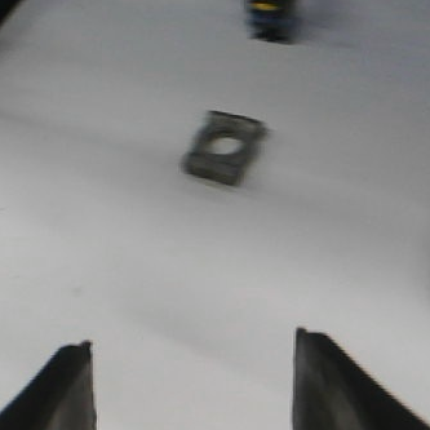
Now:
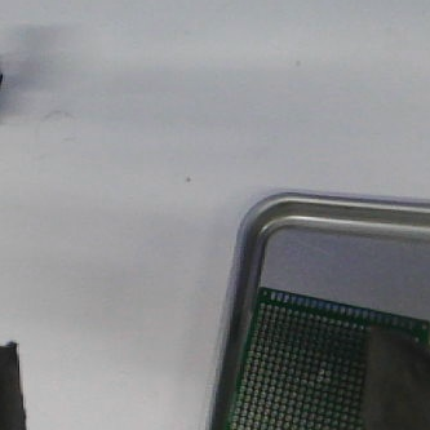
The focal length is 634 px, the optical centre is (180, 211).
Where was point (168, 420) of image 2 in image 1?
[423, 208]
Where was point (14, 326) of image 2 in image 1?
[311, 150]
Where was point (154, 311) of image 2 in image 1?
[413, 154]
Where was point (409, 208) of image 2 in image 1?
out of view
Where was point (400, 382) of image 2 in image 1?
on the gripper
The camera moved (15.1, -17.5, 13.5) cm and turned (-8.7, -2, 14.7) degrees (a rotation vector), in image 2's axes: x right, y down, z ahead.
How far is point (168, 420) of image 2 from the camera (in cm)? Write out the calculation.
Same point in image 1: (423, 208)
Lens distortion: small
Corrected for the turn = (423, 208) rotated by (8.7, 2, -14.7) degrees = (432, 44)
Parallax in y = 44 - 420 = -376 px
Pixels from centre = 44 - 211 = -167 px
Depth = (focal length * move down - pixels from centre * move ahead) / parallax = (634 * (-17.5) - (-167) * 13.5) / (-376) = (-11095 - (-2254.5)) / (-376) = -8840.5 / (-376) = 23.5 cm
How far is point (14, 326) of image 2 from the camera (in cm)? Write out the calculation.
Same point in image 1: (311, 150)
Lens distortion: small
Corrected for the turn = (311, 150) rotated by (8.7, 2, -14.7) degrees = (305, 15)
Parallax in y = 15 - 326 = -311 px
Pixels from centre = 15 - 211 = -196 px
Depth = (focal length * move down - pixels from centre * move ahead) / parallax = (634 * (-17.5) - (-196) * 13.5) / (-311) = (-11095 - (-2646)) / (-311) = -8449 / (-311) = 27.2 cm
